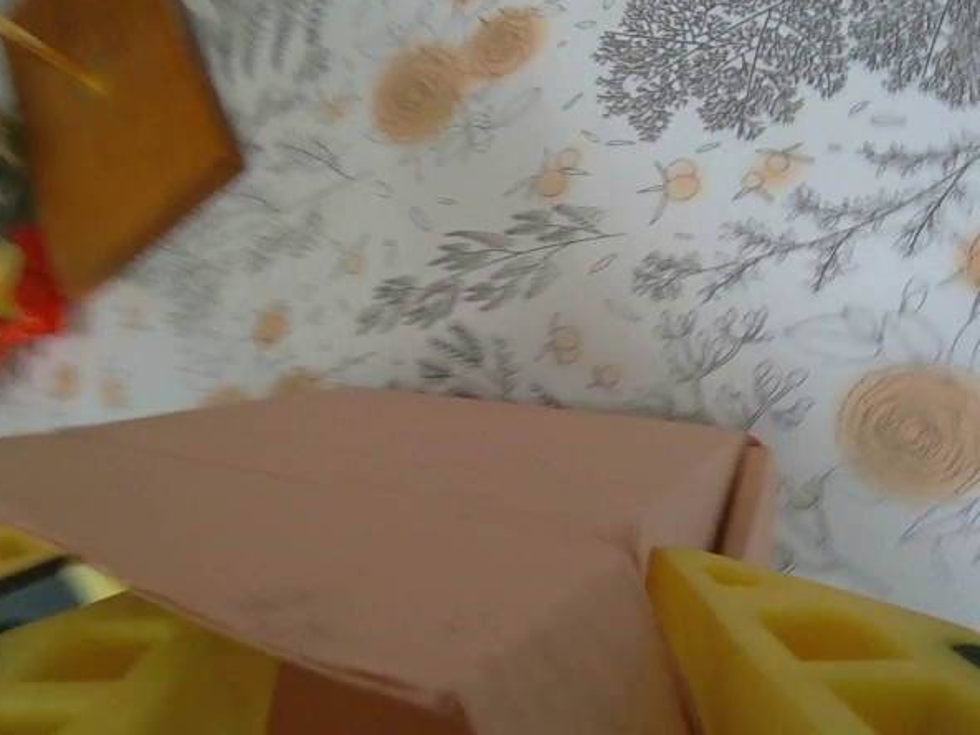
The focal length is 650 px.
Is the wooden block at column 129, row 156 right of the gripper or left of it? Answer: Left
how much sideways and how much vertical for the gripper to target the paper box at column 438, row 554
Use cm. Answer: Left 0.4 cm, up 0.8 cm
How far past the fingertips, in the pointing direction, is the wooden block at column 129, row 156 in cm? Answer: ~26.4 cm
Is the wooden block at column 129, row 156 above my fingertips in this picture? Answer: Yes
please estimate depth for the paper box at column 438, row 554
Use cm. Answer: ~8.8 cm
